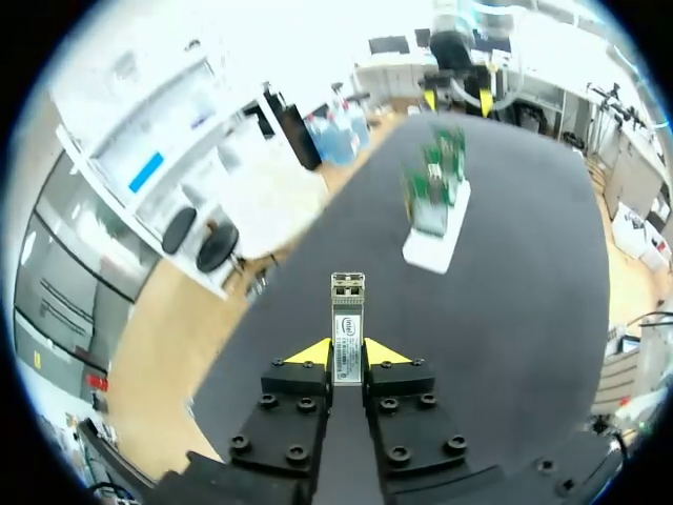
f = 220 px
Q1. Is the module seen at column 349, row 315 out past 0.2m from the camera?
A1. no

Q2. The spot at column 199, row 211 vs the spot at column 327, row 279, which is nearer the lens?
A2. That would be the spot at column 327, row 279.

Q3. Which is nearer in depth, the spot at column 180, row 380 or the spot at column 182, row 344?
A3. The spot at column 180, row 380 is in front.

Q4. Between the spot at column 443, row 138 and the spot at column 381, row 183, what's closest to the camera?
A4. The closer one is the spot at column 443, row 138.

Q5. Is the camera more than 0.6m away from the spot at column 379, row 286?
A5. no

Q6. The module seen at column 349, row 315 to the spot at column 327, row 279, how far?
A6. I'd say 0.303m.

Q7. Determine the distance from the spot at column 182, row 344 to the spot at column 180, row 380.
A7. I'd say 0.315m.

Q8. How far are the spot at column 199, row 211 and the spot at column 443, row 138 from each other?
A8. Straight line: 1.357m.

